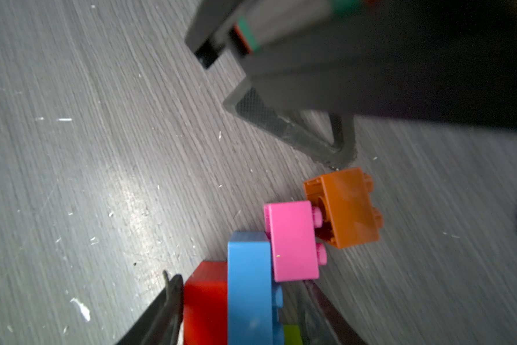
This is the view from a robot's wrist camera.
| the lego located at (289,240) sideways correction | right 1.7 centimeters |
